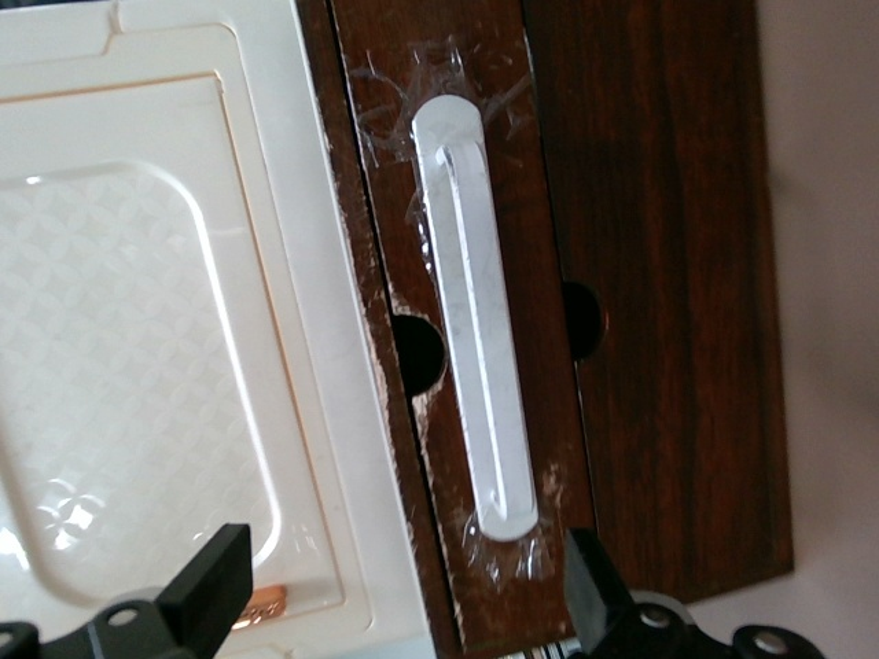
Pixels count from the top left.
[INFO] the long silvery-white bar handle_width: 3.0 centimetres
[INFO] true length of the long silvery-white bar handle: 21.6 centimetres
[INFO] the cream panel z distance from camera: 25.0 centimetres
